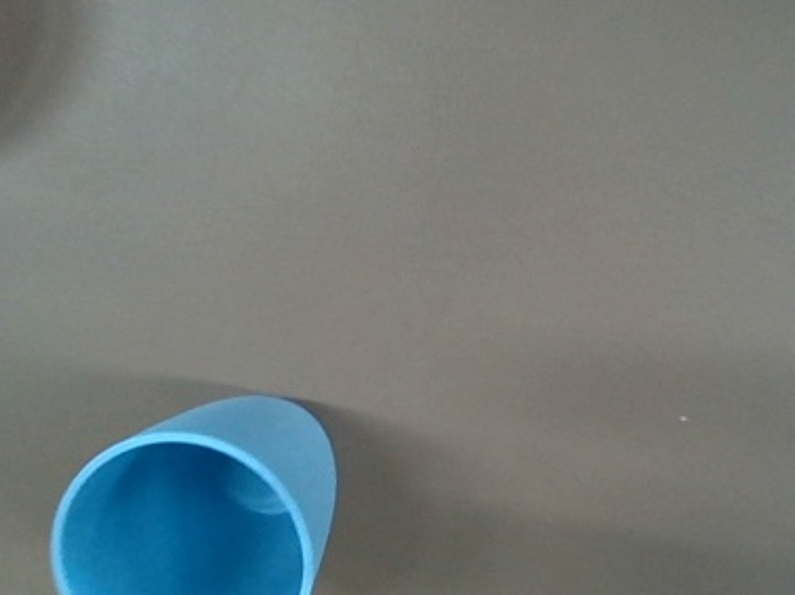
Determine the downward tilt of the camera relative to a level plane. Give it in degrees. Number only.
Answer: 82
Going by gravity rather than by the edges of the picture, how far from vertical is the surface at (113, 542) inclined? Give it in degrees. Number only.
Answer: 6
